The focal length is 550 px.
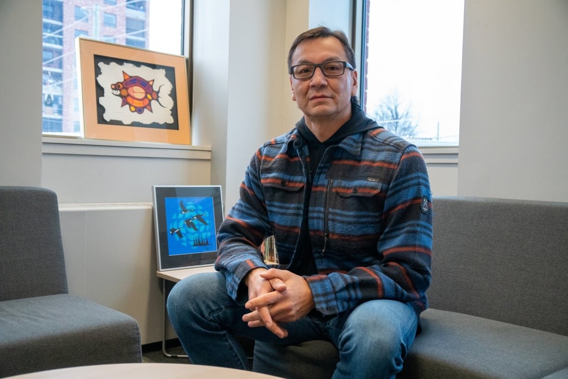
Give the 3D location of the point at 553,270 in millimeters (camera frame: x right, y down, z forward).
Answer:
(845, 255, 1727)

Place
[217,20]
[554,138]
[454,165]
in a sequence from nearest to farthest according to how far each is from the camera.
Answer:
[554,138] < [454,165] < [217,20]

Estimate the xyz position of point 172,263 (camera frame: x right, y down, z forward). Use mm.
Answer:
(-536, 354, 2652)

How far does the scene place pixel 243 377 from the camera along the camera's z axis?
1.08 metres

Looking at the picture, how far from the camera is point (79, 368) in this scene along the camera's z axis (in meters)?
1.14

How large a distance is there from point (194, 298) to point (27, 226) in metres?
0.88

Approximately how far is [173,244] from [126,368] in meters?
1.55

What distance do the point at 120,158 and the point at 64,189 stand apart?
12.9 inches

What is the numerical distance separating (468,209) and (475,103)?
0.46 metres

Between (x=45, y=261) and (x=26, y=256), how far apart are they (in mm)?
72

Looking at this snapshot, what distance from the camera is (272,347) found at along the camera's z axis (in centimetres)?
166

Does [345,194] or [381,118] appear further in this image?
[381,118]

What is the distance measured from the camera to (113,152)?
2.80 m

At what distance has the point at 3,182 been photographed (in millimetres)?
2234

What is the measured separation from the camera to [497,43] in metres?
2.09

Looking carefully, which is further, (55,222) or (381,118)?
(381,118)

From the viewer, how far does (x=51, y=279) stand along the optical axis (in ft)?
6.94

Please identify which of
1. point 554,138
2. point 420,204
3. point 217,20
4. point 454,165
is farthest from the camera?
point 217,20

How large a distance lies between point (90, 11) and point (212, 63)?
0.69 metres

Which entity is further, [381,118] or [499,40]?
[381,118]

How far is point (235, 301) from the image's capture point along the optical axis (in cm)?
163

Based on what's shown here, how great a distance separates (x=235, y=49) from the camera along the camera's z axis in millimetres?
3006

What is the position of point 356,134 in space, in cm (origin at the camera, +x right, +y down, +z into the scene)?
(23, -17, 173)
